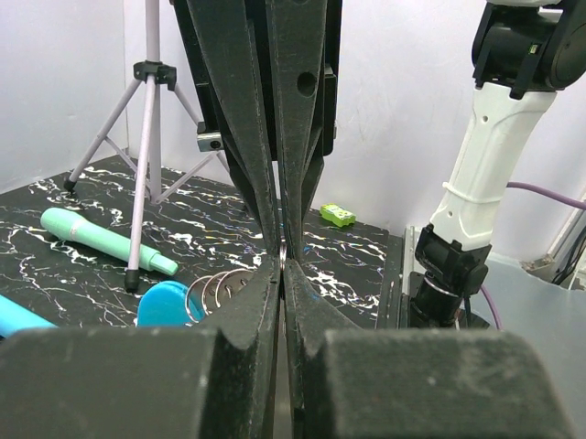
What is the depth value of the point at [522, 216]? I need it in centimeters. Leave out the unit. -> 72.6
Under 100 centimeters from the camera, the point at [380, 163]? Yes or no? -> Yes
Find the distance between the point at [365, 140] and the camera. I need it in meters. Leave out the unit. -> 0.748
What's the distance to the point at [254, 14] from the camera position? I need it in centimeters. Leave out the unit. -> 13.8
